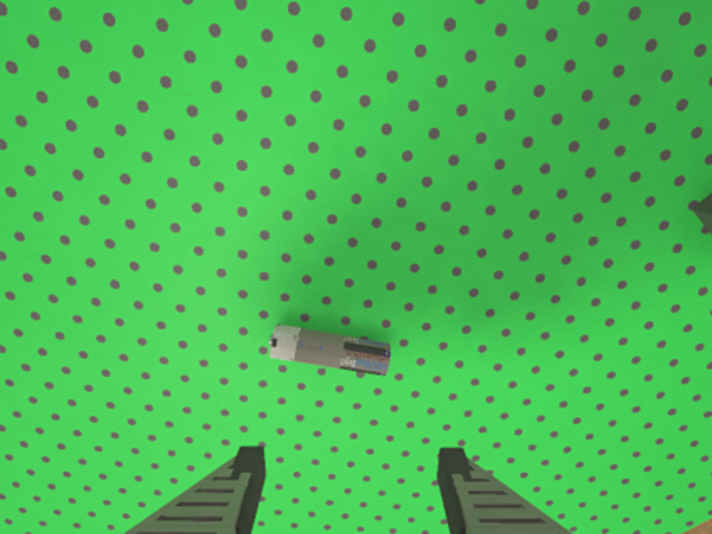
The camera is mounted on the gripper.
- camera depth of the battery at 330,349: 16.5 cm
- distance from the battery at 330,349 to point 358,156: 7.8 cm
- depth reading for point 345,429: 19.5 cm
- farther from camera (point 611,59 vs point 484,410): point 484,410
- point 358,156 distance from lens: 15.2 cm
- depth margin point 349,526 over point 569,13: 8.0 cm
